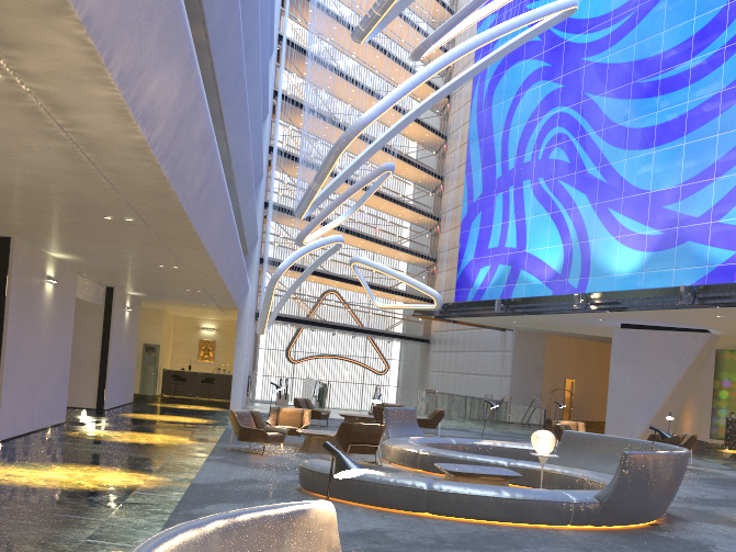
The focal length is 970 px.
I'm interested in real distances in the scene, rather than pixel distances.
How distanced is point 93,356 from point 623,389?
18600 mm

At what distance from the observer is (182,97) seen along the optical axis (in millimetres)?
8518

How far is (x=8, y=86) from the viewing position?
671cm

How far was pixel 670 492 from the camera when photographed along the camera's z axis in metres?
12.6

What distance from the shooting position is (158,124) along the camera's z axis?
324 inches

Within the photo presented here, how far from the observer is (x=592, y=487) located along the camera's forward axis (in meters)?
14.5

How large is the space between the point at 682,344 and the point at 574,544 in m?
25.2

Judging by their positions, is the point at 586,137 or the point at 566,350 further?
the point at 566,350

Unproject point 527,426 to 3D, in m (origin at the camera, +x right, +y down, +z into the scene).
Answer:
(6.38, 6.05, 39.09)

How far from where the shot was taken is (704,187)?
96.8 feet

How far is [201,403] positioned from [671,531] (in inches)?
989

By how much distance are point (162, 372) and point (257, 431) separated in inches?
879

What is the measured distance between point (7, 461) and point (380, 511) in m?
5.56

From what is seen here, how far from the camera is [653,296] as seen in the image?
28.5m

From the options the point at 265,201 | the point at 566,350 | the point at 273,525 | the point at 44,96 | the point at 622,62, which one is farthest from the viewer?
the point at 566,350

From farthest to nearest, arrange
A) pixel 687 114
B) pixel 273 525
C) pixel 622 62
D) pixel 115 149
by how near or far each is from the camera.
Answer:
pixel 622 62, pixel 687 114, pixel 115 149, pixel 273 525

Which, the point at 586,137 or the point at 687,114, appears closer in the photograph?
the point at 687,114

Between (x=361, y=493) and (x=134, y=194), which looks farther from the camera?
(x=361, y=493)

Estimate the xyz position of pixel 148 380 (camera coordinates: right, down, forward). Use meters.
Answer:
(-8.77, 4.15, 38.26)

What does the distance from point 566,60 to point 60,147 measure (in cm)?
3099

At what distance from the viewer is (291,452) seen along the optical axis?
18.5m

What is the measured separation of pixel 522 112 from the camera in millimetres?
39621

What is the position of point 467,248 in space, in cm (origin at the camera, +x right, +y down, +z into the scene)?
(428, -115, 4246)
